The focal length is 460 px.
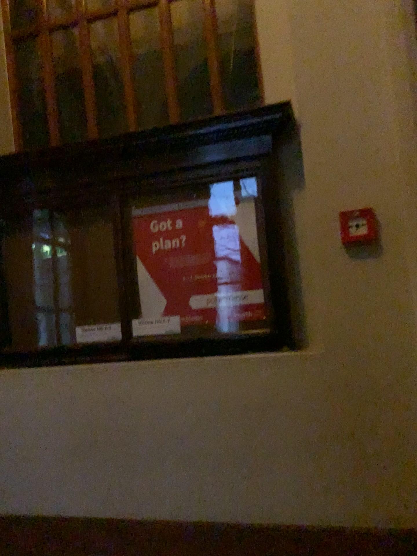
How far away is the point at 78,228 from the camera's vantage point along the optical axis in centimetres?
241

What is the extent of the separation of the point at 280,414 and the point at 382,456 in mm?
450

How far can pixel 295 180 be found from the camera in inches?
85.0

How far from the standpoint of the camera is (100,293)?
238cm

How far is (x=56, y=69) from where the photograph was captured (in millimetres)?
2740

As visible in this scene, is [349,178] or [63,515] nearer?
[349,178]

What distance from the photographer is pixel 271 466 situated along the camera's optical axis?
6.75 feet

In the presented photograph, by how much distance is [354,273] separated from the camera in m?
1.95

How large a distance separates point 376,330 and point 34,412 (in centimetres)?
172

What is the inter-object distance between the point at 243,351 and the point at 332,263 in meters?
0.56

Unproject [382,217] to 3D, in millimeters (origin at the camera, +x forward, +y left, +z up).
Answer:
(1920, -729, 228)

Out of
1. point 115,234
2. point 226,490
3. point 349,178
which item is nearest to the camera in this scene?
point 349,178

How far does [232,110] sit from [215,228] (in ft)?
1.98

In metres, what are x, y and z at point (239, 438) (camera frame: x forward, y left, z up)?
(2.09, -0.14, -0.76)

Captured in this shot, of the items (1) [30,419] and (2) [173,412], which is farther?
(1) [30,419]

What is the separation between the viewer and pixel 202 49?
2510mm

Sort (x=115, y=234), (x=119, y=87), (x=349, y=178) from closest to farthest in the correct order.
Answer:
(x=349, y=178)
(x=115, y=234)
(x=119, y=87)

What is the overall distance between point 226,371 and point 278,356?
0.82 feet

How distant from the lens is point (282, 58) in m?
2.17

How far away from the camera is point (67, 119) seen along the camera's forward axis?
2.73m

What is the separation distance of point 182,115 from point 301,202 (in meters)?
0.92

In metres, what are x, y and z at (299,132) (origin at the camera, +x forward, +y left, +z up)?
(2.03, -0.41, 0.62)
